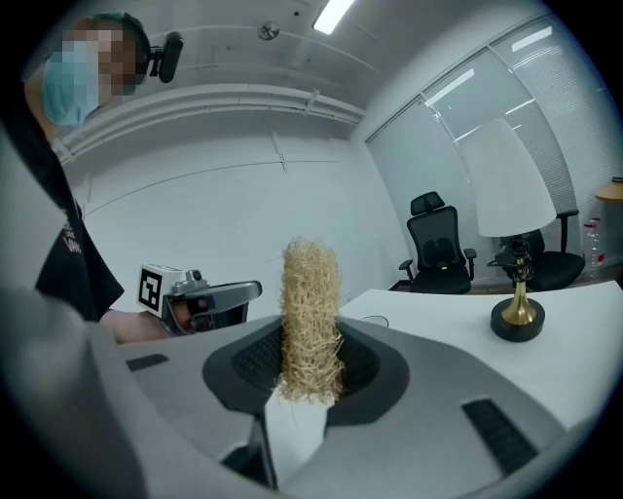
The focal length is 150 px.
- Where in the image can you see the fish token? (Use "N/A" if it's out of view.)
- N/A
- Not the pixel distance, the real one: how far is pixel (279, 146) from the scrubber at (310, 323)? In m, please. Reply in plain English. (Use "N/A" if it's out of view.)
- My estimate is 2.12 m.
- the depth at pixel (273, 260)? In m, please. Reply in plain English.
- Depth: 1.42 m.
